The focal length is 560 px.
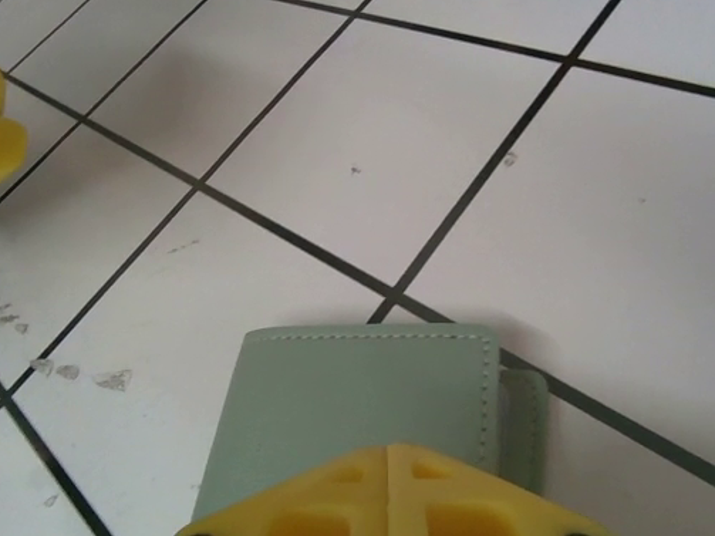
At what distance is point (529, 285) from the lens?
0.149 meters

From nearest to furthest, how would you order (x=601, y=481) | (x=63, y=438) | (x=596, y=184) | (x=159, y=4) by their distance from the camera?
(x=601, y=481)
(x=596, y=184)
(x=63, y=438)
(x=159, y=4)

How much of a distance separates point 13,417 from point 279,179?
0.395 feet

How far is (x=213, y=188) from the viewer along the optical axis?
8.44 inches

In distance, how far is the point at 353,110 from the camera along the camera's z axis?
0.209 metres

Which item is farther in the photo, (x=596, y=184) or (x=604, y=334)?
(x=596, y=184)

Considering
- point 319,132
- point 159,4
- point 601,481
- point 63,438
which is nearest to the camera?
point 601,481

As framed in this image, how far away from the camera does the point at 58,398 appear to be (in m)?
0.188

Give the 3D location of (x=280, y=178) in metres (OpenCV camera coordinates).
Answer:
(-0.028, -0.032, 0.204)

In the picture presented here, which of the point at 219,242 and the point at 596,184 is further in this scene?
the point at 219,242

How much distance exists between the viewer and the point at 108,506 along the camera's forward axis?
0.160 metres

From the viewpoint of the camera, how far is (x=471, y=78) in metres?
0.196

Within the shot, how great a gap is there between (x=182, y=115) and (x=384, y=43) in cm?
9.3

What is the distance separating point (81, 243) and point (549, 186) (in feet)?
0.583

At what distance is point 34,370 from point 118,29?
20.3 cm

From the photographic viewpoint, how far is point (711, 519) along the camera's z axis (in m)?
0.109

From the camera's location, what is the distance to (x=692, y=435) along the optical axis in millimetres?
117

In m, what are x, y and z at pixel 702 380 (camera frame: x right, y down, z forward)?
(0.077, 0.025, 0.122)

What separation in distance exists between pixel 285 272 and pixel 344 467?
4.14 inches

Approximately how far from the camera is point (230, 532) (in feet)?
0.213

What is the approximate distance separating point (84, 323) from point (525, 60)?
18.0 cm

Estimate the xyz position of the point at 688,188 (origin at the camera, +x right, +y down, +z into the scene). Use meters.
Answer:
(0.089, -0.021, 0.146)
